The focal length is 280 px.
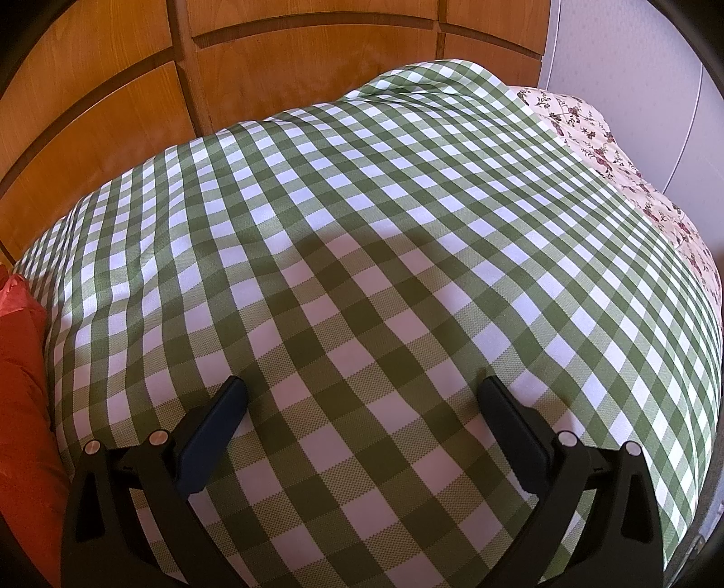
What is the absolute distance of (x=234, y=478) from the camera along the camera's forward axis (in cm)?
8.0

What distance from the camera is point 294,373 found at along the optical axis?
0.105 metres

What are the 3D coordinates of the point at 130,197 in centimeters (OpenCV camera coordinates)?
(-21.2, -9.6, 18.0)

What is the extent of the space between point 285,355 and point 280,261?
0.182ft

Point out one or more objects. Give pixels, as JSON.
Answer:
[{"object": "jacket", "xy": [23, 385]}]

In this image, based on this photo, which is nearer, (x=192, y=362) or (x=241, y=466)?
(x=241, y=466)

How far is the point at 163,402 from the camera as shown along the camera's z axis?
93mm

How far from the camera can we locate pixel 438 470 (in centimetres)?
8.3

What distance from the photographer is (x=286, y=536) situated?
0.069 metres

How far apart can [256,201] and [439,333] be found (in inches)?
5.64

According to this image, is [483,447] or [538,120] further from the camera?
[538,120]

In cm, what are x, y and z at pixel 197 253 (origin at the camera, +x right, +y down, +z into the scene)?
(-9.6, -2.9, 14.4)

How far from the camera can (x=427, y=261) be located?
14.1 cm

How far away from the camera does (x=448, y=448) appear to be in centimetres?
8.8

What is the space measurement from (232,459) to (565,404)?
0.138m

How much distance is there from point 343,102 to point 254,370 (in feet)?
0.941

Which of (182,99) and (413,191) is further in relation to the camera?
(182,99)

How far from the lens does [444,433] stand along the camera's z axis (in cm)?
9.1
